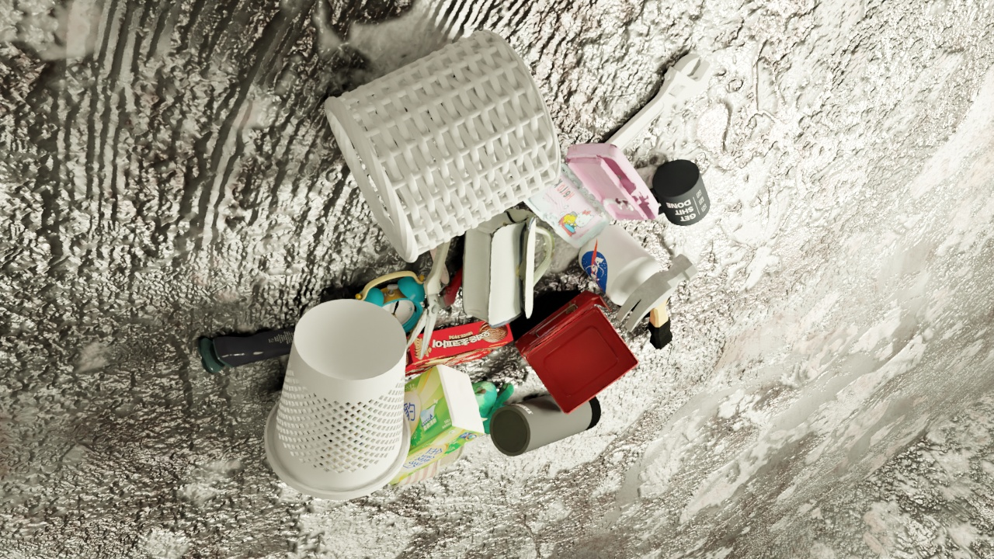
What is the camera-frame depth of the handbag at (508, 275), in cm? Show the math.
Edges: (508, 210), (508, 323)
Physical span across the view: about 16.0 cm
Span in the image = 323 - 210 = 113 px
Focal length: about 710 px
Depth = focal length * physical span / span in the image = 710 * 16.0 / 113 = 100.5 cm
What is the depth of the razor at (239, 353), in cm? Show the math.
Edges: (198, 352), (291, 343)
Physical span across the view: about 12.0 cm
Span in the image = sqrt((291 - 198)^2 + (352 - 343)^2) = 93 px
Depth = focal length * physical span / span in the image = 710 * 12.0 / 93 = 91.6 cm
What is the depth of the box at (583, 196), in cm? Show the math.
Edges: (571, 145), (651, 219)
Physical span across the view: about 15.4 cm
Span in the image = sqrt((651 - 571)^2 + (219 - 145)^2) = 109 px
Depth = focal length * physical span / span in the image = 710 * 15.4 / 109 = 100.3 cm
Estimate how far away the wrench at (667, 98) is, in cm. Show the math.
Edges: (608, 144), (707, 60)
Physical span across the view: about 18.2 cm
Span in the image = sqrt((707 - 608)^2 + (144 - 60)^2) = 130 px
Depth = focal length * physical span / span in the image = 710 * 18.2 / 130 = 99.4 cm
